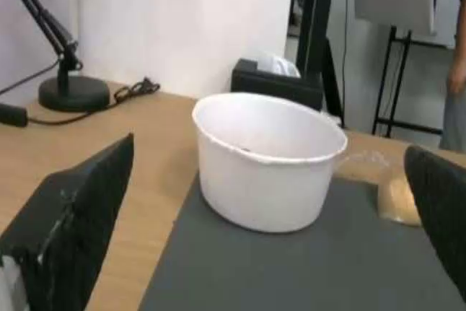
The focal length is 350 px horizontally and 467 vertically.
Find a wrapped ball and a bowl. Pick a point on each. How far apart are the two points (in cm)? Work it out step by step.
Wrapped ball: pixel (398, 199), depth ≈ 53.4 cm
Bowl: pixel (266, 159), depth ≈ 41.7 cm
Difference in the image plane ≈ 21.5 cm
Depth difference = 53.4 − 41.7 = 11.7 cm
Distance = √(difference in the image plane² + depth difference²) = √(21.5² + 11.7²) = 24.5 cm
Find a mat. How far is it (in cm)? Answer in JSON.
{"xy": [299, 300], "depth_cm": 38.5}
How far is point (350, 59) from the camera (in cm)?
289.0
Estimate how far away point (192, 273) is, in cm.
39.7
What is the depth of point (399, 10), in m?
1.780
